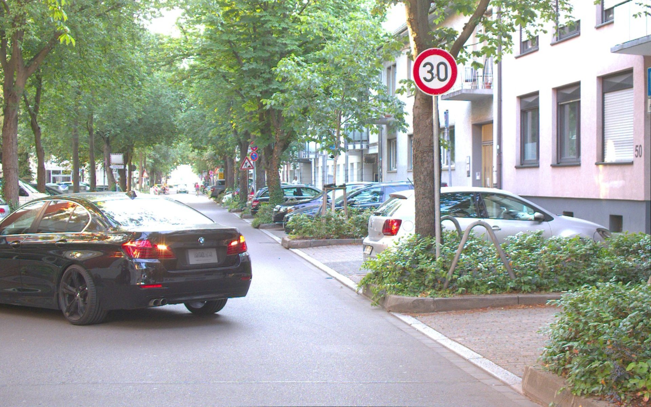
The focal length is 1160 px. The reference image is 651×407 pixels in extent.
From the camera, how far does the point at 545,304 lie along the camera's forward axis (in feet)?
45.6

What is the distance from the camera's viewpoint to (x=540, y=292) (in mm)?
14248

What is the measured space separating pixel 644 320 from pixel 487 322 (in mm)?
5658

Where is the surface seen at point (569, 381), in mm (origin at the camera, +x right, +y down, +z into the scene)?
(1673, 1230, 7902)

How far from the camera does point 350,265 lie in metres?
21.9

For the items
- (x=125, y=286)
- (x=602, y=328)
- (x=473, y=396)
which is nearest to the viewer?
(x=602, y=328)

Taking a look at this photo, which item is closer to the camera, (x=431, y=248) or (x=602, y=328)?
(x=602, y=328)

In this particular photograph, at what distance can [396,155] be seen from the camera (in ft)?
177

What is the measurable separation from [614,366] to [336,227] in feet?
69.1

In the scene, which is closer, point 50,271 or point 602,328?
point 602,328

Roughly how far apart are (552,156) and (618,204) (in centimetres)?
464

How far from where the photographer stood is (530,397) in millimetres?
8555

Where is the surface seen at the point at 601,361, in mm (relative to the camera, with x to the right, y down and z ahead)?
(1797, 1041, 7506)

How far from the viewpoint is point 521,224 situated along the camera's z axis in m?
17.5

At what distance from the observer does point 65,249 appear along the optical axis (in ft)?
41.7

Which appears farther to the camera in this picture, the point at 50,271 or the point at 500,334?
the point at 50,271

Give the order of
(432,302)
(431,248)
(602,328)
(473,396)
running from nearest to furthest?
(602,328)
(473,396)
(432,302)
(431,248)

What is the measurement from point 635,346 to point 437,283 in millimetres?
7215

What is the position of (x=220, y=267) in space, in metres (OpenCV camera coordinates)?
(-1.10, 0.73, 12.41)

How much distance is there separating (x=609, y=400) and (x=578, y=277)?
7.43 meters

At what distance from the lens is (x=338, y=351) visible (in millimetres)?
10835

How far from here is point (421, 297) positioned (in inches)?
556

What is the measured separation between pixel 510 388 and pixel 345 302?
6504 mm
